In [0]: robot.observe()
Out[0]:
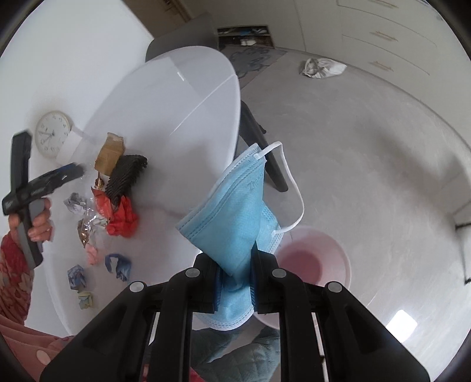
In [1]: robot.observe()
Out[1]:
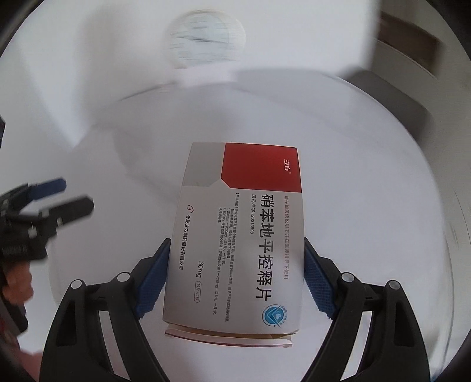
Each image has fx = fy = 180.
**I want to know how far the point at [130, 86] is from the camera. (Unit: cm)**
58.4

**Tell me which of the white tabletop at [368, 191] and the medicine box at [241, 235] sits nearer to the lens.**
medicine box

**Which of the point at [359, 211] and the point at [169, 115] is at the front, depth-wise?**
point at [359, 211]

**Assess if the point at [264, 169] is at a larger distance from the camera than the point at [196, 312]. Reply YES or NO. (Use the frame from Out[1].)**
YES

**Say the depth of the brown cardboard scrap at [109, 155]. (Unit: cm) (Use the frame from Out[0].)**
31.9

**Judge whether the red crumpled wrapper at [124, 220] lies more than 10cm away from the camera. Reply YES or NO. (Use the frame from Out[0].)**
YES

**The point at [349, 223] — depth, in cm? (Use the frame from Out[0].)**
78.6

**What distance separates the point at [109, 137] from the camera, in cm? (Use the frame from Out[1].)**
48.4

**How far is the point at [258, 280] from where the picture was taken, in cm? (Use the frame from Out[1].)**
8.9

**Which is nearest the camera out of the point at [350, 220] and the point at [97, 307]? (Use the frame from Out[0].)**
point at [97, 307]

